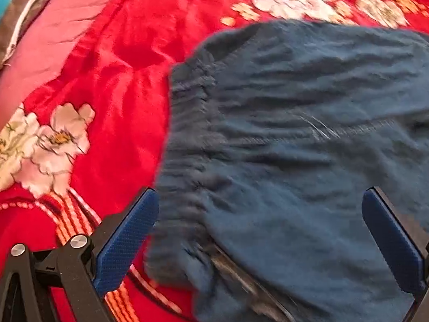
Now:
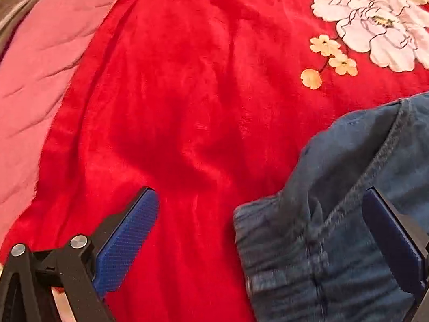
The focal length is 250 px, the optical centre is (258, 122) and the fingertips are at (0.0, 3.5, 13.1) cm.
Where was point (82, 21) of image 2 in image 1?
out of view
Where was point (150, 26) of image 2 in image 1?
[143, 1]
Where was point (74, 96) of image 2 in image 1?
[92, 32]
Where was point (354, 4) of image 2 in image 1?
out of view
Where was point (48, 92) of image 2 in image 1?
[75, 28]
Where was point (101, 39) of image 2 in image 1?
[111, 7]
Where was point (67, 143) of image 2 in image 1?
[85, 53]
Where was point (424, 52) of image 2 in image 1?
[313, 10]
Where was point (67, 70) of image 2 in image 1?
[88, 20]
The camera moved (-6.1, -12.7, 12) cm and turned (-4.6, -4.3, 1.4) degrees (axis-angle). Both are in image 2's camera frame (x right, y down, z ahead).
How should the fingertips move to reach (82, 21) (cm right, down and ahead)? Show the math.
Same point in image 1: out of view, so can't triangulate
Depth by eye ~ 21.7 cm
Right of the camera ~ -20.0 cm
Down from the camera ~ -11.5 cm
From the fingertips = (right, down, depth) - fingertips = (-20.0, -11.5, 21.7) - (0.0, 3.5, 13.1) = (-20.0, -15.0, 8.6) cm
Would the fingertips close on that exact spot? no
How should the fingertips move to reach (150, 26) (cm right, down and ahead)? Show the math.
Same point in image 1: (143, 1)
Lens distortion: too large to triangulate
Depth by eye ~ 22.1 cm
Right of the camera ~ -10.7 cm
Down from the camera ~ -9.6 cm
From the fingertips = (right, down, depth) - fingertips = (-10.7, -9.6, 22.1) - (0.0, 3.5, 13.1) = (-10.7, -13.1, 9.0) cm
Would the fingertips close on that exact spot? no
